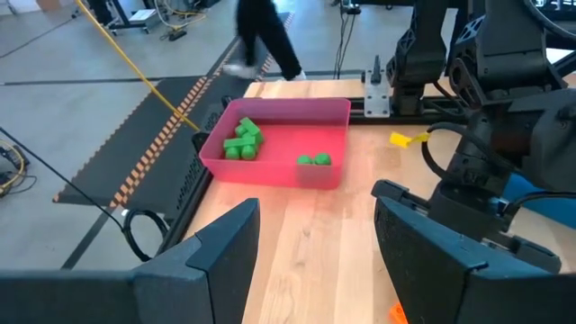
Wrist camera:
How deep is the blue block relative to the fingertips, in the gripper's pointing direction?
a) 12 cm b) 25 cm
b
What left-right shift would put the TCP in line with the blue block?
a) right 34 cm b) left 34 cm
a
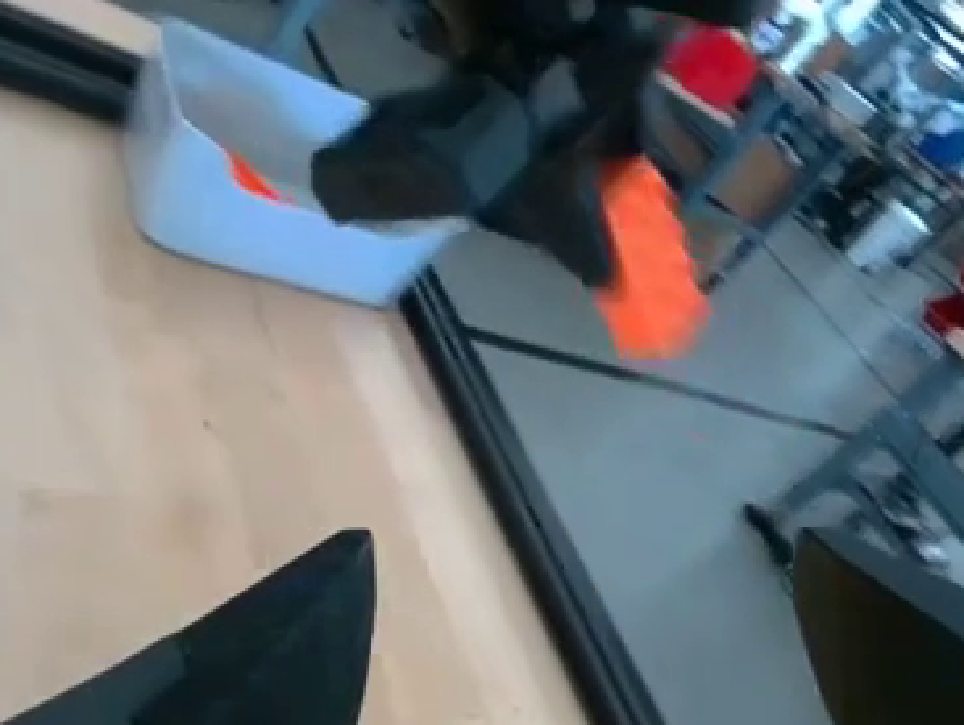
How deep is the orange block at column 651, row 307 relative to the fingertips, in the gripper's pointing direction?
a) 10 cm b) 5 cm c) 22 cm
c
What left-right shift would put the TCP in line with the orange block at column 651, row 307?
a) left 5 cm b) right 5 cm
b
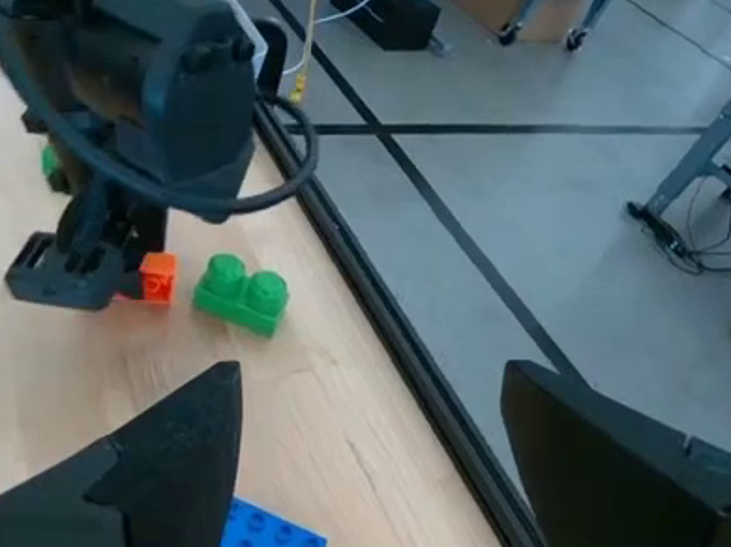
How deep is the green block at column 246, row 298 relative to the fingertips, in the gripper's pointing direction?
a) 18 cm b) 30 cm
b
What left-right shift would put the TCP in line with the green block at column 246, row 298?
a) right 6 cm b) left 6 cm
b
